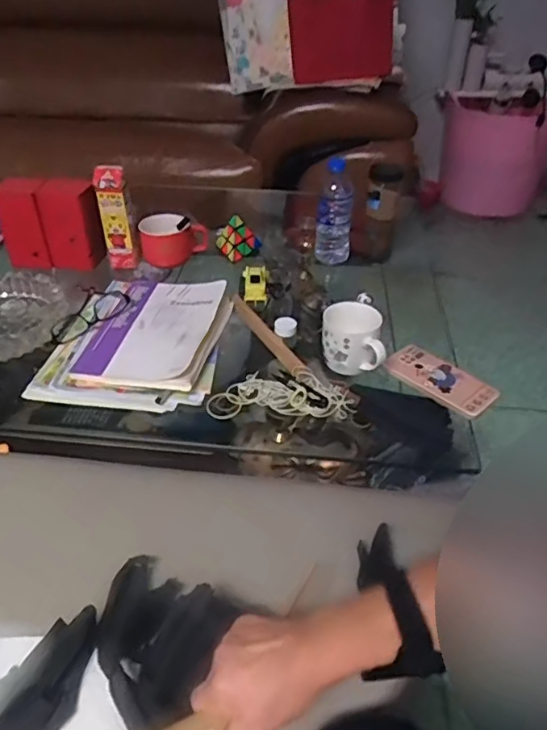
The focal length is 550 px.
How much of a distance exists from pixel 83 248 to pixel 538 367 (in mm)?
1223

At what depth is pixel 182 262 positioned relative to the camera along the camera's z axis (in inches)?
42.11

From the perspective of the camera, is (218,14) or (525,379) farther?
(218,14)

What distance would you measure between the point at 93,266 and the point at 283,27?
4.627ft

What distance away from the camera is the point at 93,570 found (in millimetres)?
804

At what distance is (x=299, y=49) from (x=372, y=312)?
1.61 m

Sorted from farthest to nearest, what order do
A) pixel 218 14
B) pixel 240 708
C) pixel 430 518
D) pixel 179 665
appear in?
pixel 218 14 > pixel 430 518 > pixel 179 665 > pixel 240 708

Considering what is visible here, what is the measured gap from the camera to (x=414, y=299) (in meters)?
1.80

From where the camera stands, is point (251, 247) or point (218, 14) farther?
point (218, 14)

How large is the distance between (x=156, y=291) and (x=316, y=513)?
1.642 ft

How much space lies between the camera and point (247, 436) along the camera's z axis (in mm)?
935

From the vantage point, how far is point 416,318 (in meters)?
1.84

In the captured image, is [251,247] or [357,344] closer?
[357,344]

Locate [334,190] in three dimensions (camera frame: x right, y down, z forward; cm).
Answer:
(11.6, -33.2, 105.1)

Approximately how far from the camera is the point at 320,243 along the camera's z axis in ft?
3.68

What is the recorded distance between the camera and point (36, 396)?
2.444ft

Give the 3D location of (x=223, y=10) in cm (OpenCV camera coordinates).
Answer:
(-18.5, -132.1, 206.1)

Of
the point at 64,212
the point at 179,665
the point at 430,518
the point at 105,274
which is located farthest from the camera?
the point at 105,274

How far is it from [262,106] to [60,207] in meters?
1.29

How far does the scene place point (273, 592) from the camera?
0.61 metres

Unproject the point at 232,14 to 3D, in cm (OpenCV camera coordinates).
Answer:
(-15.2, -130.6, 206.5)

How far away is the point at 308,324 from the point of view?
4.490ft

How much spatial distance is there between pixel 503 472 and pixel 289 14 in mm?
1675
